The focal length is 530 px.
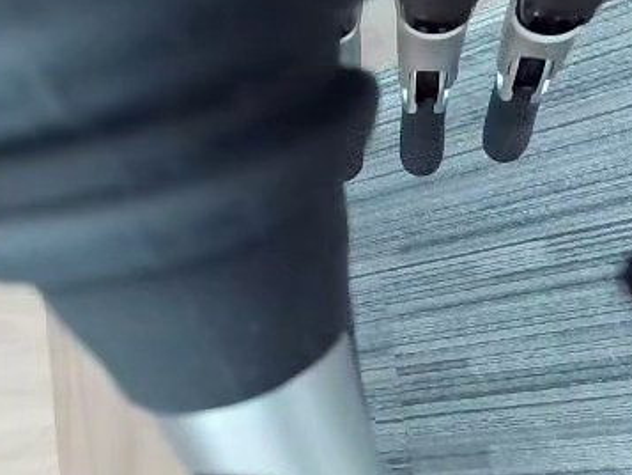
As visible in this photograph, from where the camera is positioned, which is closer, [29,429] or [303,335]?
[303,335]

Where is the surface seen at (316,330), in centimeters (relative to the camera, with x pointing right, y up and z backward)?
(0.0, -1.1, -6.2)

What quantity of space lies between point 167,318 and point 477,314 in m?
0.58

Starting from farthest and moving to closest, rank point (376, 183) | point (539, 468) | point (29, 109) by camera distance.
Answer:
1. point (376, 183)
2. point (539, 468)
3. point (29, 109)

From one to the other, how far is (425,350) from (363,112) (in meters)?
0.58

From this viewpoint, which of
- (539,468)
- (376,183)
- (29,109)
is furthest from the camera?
(376,183)

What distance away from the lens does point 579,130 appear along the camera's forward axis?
56.5cm

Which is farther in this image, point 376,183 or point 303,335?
point 376,183

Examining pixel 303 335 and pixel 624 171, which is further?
pixel 624 171

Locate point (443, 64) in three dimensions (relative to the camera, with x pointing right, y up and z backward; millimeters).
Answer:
(37, 49, -155)

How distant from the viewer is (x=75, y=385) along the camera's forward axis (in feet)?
2.40

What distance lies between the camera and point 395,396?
0.62 meters

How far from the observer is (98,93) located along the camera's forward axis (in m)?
0.04

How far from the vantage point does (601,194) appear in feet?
1.79

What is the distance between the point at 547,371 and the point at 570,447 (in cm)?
8.2

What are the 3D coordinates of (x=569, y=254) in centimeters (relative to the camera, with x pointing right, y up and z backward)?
(27.1, -1.8, -55.3)

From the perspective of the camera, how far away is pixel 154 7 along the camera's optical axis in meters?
0.04

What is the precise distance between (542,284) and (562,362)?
0.281 feet

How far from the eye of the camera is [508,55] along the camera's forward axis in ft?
0.48

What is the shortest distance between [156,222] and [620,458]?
0.60 m

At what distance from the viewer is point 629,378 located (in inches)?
20.18

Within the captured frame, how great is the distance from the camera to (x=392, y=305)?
63.5 centimetres

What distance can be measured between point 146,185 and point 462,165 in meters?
0.60
